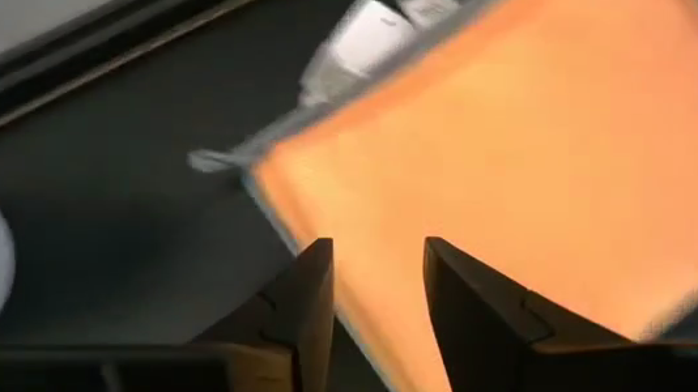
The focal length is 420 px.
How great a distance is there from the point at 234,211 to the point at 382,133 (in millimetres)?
89

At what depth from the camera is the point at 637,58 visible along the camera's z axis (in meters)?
0.182

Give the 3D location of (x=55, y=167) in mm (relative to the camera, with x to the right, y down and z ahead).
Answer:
(-151, -15, 213)

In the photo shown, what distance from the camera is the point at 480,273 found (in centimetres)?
8.3

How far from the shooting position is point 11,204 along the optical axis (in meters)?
0.210

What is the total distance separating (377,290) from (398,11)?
0.155 meters

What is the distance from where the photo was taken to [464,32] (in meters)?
0.182

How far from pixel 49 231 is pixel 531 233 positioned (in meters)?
0.228

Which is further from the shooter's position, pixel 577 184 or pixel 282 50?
pixel 282 50

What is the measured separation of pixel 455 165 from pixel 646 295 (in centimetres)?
9.0

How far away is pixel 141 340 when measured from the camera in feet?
0.674

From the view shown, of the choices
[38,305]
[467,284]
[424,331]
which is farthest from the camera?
[38,305]

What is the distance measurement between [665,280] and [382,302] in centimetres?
11.3

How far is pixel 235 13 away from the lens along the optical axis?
22.7 centimetres

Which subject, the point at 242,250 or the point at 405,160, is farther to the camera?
the point at 242,250

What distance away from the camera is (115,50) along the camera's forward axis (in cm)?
21.9

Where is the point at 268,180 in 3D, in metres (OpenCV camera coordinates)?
(-0.033, -0.006, 0.173)

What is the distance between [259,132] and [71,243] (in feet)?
0.359

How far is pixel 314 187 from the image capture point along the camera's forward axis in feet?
0.545

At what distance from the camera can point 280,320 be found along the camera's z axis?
0.065m

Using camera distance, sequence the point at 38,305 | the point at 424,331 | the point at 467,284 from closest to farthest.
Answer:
the point at 467,284
the point at 424,331
the point at 38,305

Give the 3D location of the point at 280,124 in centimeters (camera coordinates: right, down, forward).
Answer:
(-3.6, -3.7, 21.8)

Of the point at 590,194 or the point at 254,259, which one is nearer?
the point at 590,194
